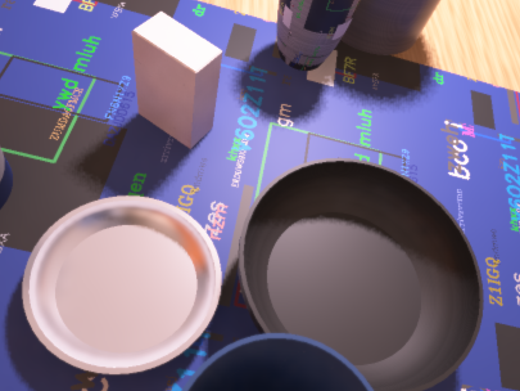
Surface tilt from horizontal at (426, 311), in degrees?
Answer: About 32 deg.
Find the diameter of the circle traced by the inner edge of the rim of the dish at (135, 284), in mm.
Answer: About 89 mm.
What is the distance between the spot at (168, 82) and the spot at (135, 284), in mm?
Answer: About 112 mm.
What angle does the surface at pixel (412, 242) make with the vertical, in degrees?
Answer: About 53 deg.
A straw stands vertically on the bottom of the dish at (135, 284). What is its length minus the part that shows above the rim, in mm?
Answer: About 11 mm.
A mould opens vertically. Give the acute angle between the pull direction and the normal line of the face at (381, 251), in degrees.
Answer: About 0 deg.
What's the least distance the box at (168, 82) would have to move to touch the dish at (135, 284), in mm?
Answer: About 51 mm.
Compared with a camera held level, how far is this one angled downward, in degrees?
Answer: About 56 deg.
